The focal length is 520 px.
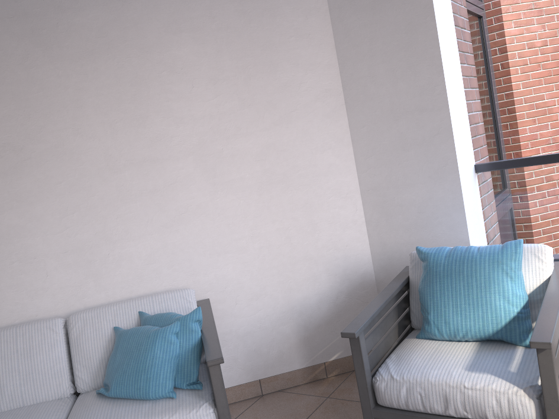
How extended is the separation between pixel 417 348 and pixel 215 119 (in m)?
1.60

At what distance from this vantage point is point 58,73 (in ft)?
9.04

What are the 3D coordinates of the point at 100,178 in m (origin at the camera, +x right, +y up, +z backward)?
(-0.97, 0.17, -2.83)

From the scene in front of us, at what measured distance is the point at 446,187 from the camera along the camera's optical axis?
2.83m

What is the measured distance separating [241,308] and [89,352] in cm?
84

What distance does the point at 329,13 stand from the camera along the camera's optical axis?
3004 millimetres

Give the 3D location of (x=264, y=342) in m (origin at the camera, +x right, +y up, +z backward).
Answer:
(-0.09, -0.78, -3.07)

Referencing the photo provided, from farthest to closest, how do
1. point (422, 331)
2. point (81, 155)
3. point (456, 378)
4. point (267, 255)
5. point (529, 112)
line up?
point (529, 112)
point (267, 255)
point (81, 155)
point (422, 331)
point (456, 378)

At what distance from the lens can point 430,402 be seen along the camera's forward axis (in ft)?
6.81

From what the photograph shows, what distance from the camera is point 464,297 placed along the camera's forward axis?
2.29 meters

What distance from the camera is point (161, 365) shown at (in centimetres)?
235

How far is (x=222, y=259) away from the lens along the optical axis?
118 inches

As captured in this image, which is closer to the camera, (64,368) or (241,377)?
(64,368)

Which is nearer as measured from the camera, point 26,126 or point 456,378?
point 456,378

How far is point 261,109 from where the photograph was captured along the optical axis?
2.97 metres

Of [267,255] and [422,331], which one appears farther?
[267,255]

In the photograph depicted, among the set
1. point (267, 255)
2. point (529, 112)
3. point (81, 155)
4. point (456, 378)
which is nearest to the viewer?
point (456, 378)

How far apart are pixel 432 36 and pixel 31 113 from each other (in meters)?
2.14

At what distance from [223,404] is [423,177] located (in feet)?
5.19

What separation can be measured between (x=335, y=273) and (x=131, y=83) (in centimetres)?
158

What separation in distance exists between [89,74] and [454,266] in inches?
82.2

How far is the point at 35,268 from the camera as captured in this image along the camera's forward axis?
9.20ft

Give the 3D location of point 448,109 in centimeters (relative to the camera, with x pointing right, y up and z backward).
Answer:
(88, 52, -275)
